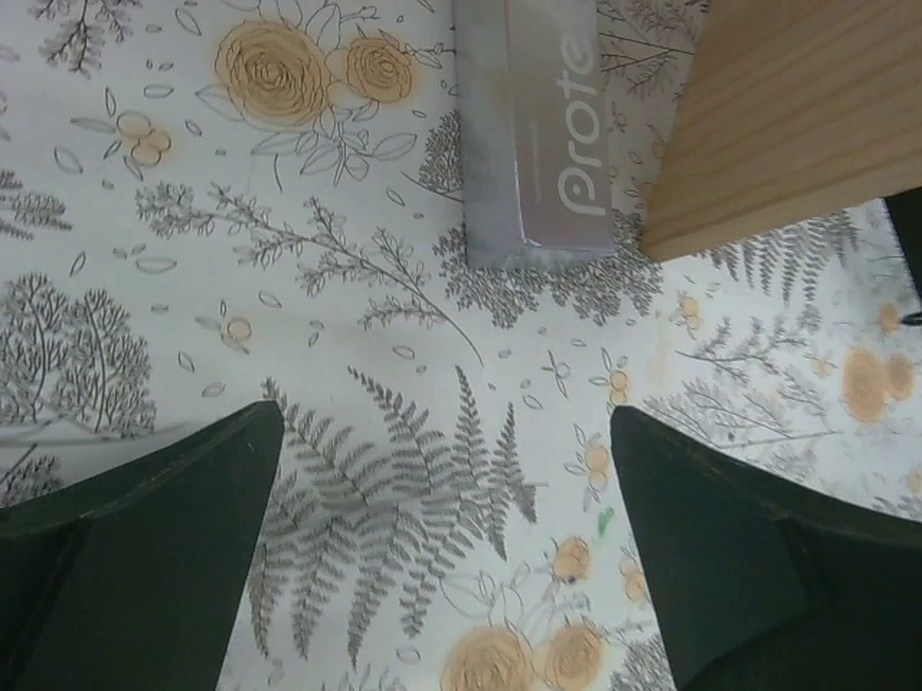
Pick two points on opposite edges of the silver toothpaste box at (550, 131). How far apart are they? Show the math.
True span ≈ 5.5 cm
Endpoints: (462, 136), (605, 129)
Span in pixels = √((605 − 462)² + (136 − 129)²) = 143 px
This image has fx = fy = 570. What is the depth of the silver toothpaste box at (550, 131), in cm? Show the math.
Distance = focal length × true span / span in pixels = 570 × 5.5 / 143 = 21.9 cm
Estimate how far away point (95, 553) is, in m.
0.07
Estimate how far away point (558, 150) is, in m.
0.20
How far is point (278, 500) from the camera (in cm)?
18.7
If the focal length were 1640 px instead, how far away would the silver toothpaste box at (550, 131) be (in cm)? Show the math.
Distance = focal length × true span / span in pixels = 1640 × 5.5 / 143 = 63.1 cm
